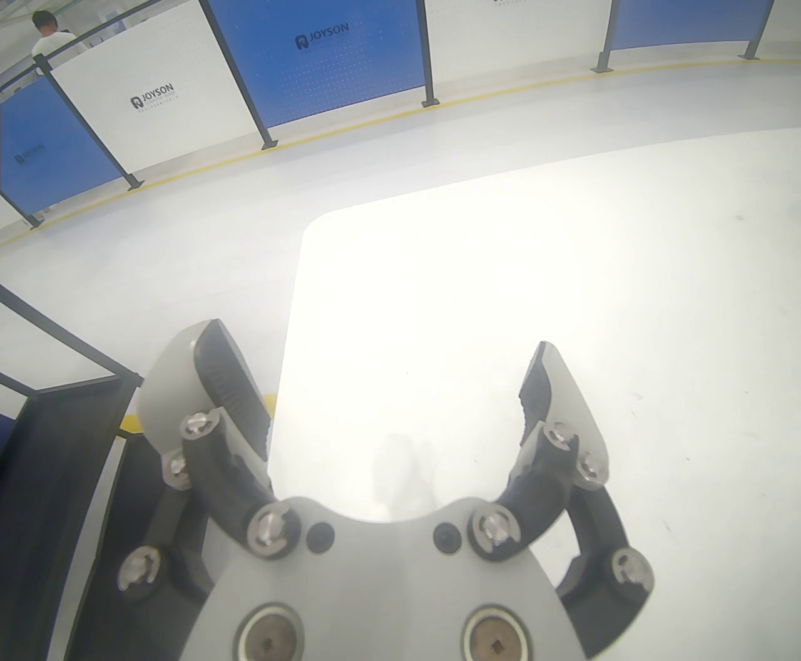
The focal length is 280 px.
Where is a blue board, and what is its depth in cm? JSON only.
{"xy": [304, 58], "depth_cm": 191.5}
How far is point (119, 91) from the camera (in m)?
2.117
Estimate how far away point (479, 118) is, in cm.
192.9
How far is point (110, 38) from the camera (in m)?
1.917
